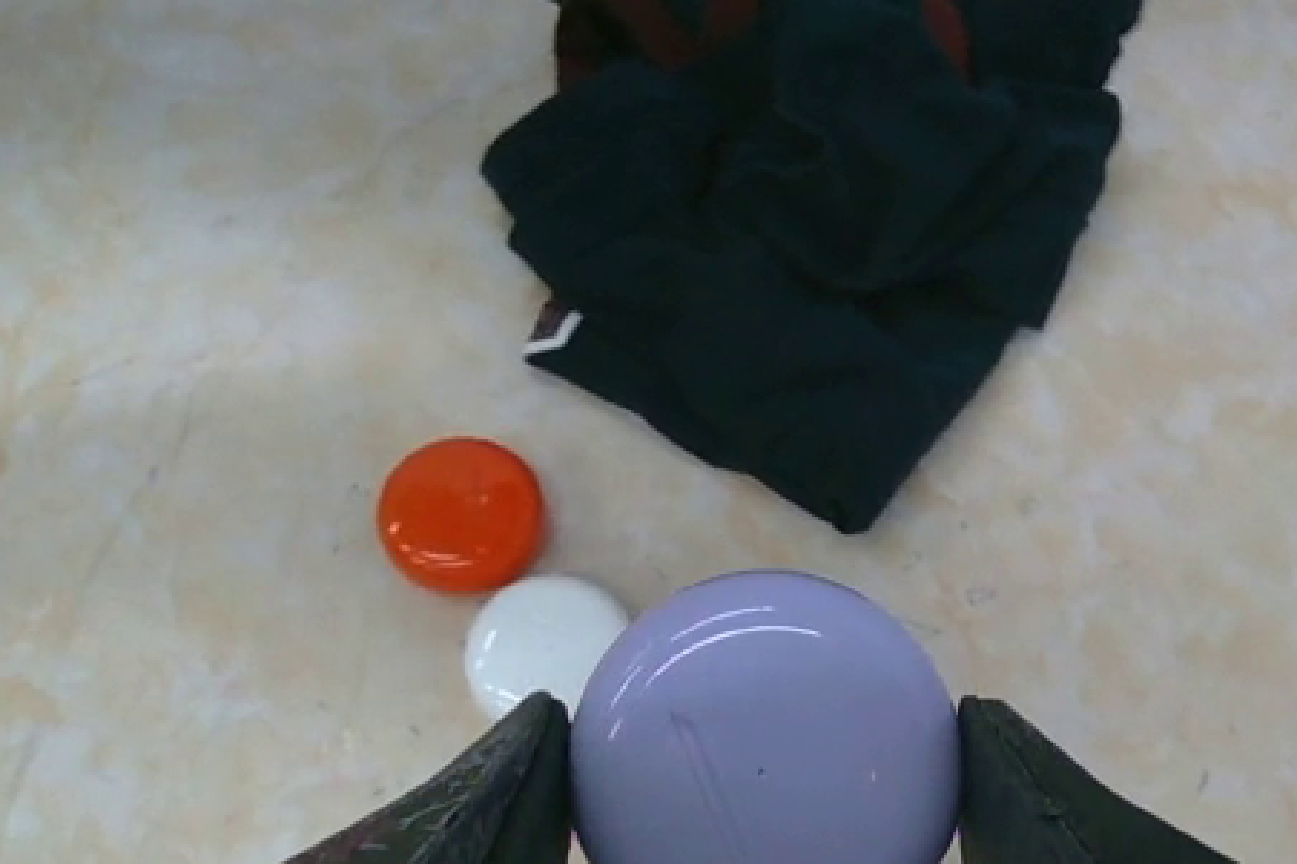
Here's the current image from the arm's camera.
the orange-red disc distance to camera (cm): 32.8
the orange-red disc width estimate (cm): 4.8
